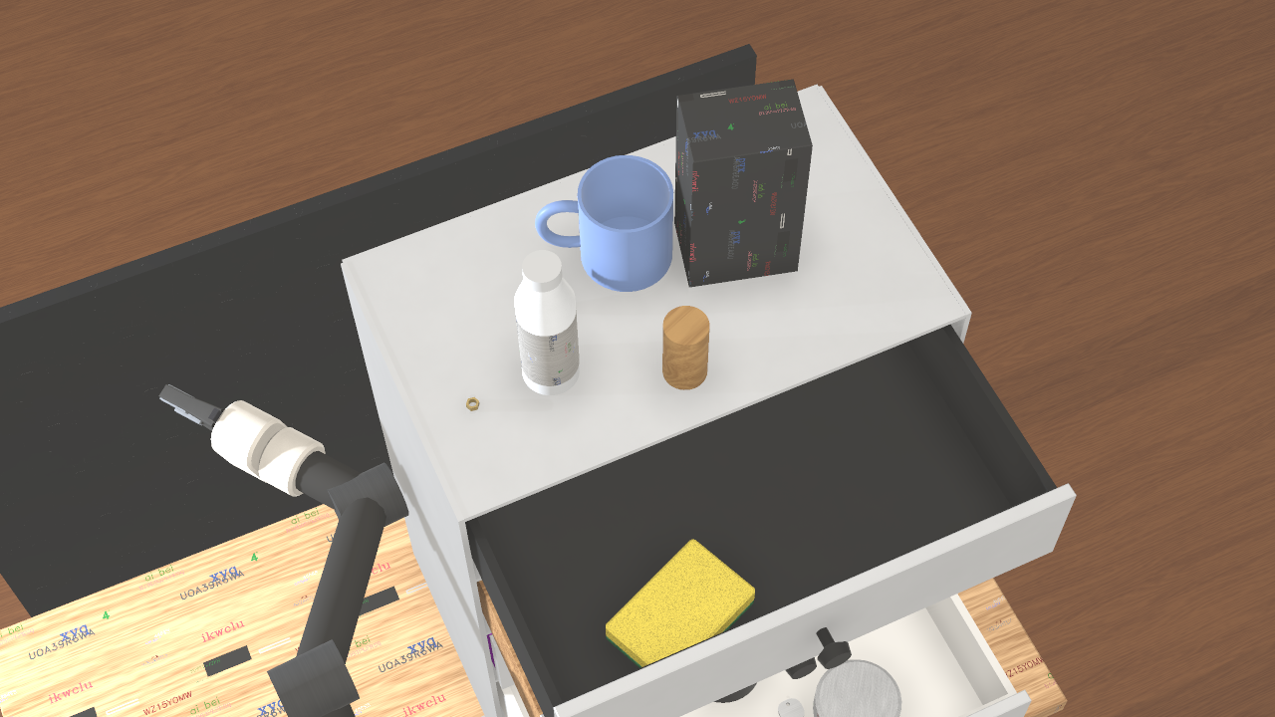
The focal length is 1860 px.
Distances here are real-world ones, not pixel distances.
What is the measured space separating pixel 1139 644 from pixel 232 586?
1.596 meters

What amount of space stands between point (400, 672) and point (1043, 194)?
6.267 feet

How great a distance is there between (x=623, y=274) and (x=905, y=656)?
0.572 metres

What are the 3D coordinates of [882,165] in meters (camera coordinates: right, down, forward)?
(0.464, -0.366, 3.521)

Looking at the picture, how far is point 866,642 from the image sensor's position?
6.187 ft

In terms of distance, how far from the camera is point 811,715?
6.055 ft

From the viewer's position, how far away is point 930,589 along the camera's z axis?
1507 millimetres

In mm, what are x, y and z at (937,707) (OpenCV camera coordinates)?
(299, 348, 1849)

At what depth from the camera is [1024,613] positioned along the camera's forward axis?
3040 mm

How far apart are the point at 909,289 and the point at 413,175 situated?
737mm

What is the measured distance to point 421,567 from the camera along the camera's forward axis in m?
2.033

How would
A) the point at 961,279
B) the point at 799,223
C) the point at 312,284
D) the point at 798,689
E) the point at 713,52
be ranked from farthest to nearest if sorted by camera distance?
the point at 713,52 → the point at 961,279 → the point at 312,284 → the point at 798,689 → the point at 799,223

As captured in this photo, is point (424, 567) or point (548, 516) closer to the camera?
point (548, 516)

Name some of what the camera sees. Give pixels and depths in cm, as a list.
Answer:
- sponge (680,606): 151.3 cm
- bottle (547,326): 142.9 cm

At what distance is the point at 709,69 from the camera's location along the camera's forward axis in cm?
218.5

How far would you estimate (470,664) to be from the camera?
189.4 centimetres

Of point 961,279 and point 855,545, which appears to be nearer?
point 855,545

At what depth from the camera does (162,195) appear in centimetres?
349.5
